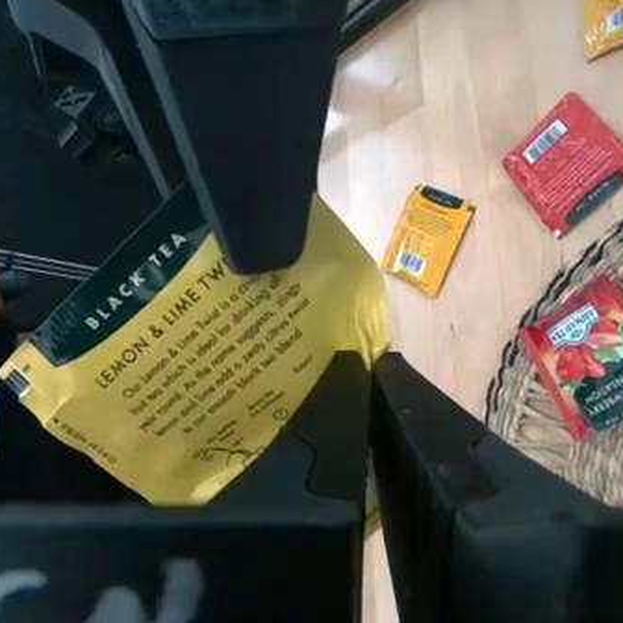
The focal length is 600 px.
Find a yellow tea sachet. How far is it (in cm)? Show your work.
Pixel: (165, 371)
Edges: (85, 454), (338, 219)
Size in the image = sqrt((338 - 85)^2 + (454 - 219)^2) = 345 px
Real size: about 6.6 cm
Distance = focal length * real size / size in the image = 600 * 6.6 / 345 = 11.5 cm
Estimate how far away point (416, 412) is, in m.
0.081
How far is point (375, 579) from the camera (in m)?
0.451
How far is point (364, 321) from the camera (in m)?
0.113
